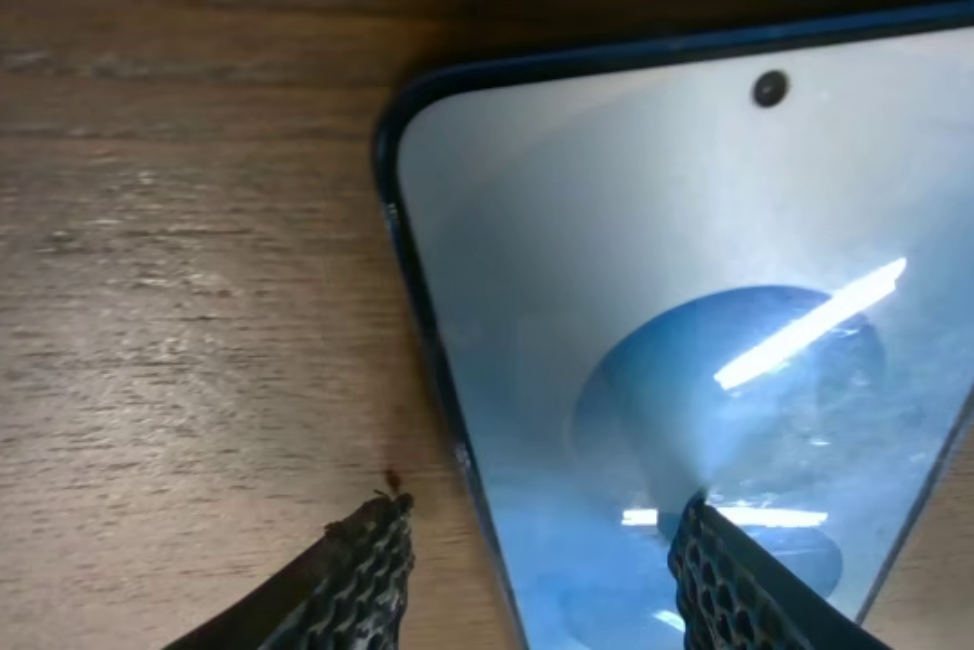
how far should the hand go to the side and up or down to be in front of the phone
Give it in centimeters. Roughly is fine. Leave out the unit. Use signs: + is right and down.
(2, -5)
